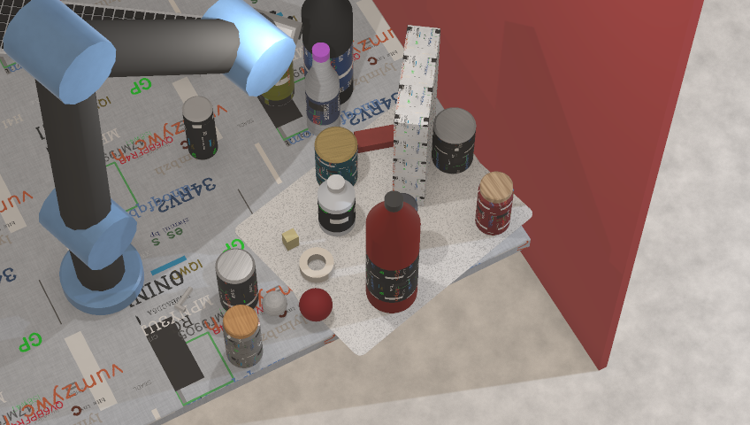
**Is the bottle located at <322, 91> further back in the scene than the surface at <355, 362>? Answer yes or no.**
no

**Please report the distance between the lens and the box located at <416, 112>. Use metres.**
3.03 meters

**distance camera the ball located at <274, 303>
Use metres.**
3.11 meters

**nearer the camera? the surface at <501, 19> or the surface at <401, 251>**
the surface at <401, 251>

